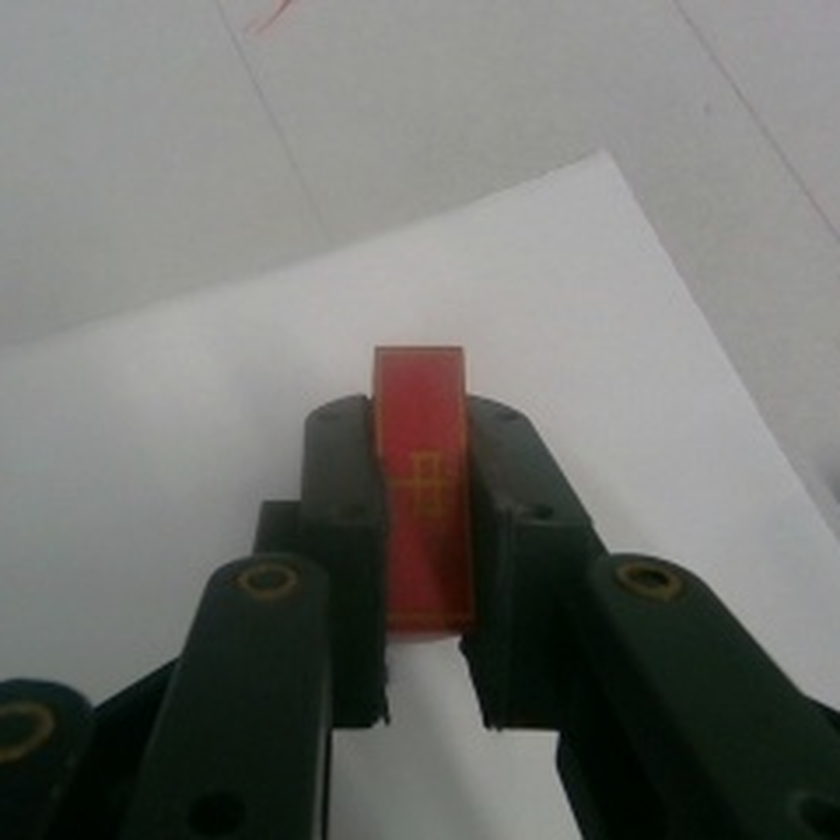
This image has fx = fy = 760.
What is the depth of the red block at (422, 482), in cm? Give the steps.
Actual size ~ 3.5 cm
Edges: (418, 347), (427, 630)
Size in the image = sqrt((427 - 418)**2 + (630 - 347)**2) = 283 px
Depth = focal length * actual size / size in the image = 760 * 3.5 / 283 = 9.4 cm
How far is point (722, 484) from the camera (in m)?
0.129
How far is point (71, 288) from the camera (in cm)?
13.7
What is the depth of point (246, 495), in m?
0.126
